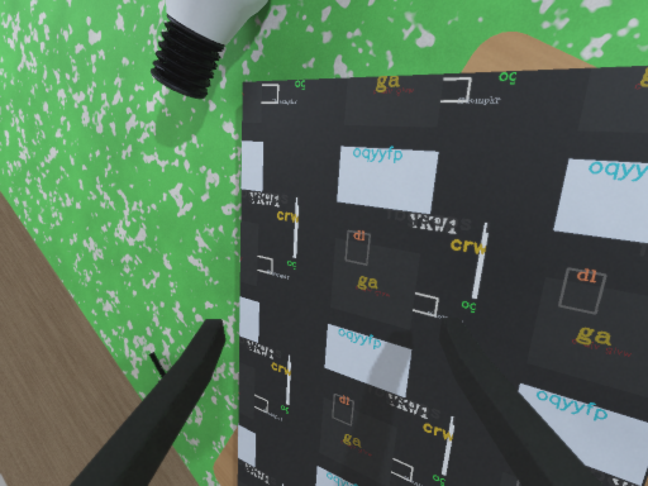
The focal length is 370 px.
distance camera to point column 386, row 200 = 13.9cm.
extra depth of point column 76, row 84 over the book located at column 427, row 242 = 10.9cm.
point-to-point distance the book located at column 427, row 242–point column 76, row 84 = 25.3cm.
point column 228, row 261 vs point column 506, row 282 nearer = Point column 506, row 282.
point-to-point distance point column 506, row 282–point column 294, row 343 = 9.7cm.
